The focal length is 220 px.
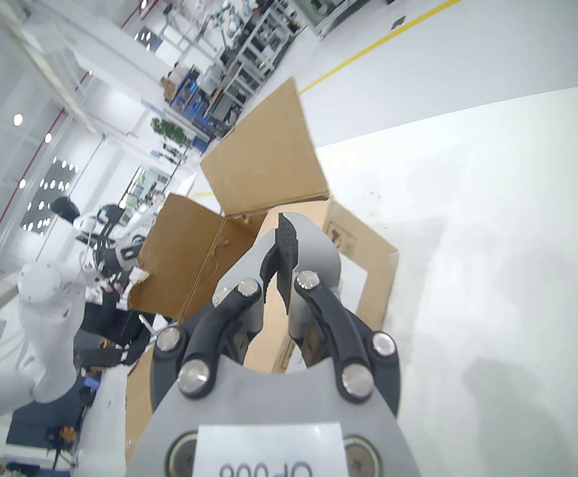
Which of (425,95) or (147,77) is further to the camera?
(147,77)

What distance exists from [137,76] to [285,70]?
3.98 meters

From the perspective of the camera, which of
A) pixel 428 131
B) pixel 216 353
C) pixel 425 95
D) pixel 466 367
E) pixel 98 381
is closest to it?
pixel 216 353

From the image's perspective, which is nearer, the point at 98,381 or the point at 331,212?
the point at 331,212

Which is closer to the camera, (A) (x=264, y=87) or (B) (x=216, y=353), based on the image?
(B) (x=216, y=353)

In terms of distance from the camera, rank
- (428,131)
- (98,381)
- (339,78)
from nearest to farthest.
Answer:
(428,131)
(339,78)
(98,381)

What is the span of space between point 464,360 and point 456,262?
0.346 ft

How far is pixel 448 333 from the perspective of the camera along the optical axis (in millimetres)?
226

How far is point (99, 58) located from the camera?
462.7cm

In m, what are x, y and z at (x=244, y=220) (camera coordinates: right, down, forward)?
(-0.071, -0.024, 0.415)

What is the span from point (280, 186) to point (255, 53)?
5.27 meters

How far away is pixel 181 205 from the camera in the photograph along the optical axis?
42.3cm

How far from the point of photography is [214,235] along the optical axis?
1.494 feet

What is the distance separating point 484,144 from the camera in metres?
0.27

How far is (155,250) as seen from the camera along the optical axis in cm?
39.8

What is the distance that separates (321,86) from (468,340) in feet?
8.90

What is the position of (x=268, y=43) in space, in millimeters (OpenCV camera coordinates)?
(-285, -3889, 4247)

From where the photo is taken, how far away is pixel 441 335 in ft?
0.76

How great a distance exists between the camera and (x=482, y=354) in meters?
0.20

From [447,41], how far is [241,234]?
175.9cm

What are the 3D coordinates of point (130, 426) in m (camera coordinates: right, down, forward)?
(-0.191, 0.243, 0.256)

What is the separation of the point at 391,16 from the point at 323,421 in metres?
2.81

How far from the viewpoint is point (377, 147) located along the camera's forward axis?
16.75 inches
